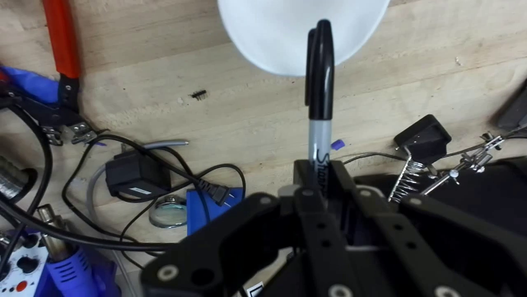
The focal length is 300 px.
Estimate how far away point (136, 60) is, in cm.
26.9
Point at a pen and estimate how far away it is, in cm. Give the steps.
Pixel: (321, 60)
Opposite edges: (309, 107), (332, 109)
Span in the image = √((332 - 309)² + (109 - 107)²) = 23 px
Real span ≈ 1.2 cm
Depth = focal length · real span / span in the image = 300 · 1.2 / 23 = 15.7 cm
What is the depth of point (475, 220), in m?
0.109
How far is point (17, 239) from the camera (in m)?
0.355
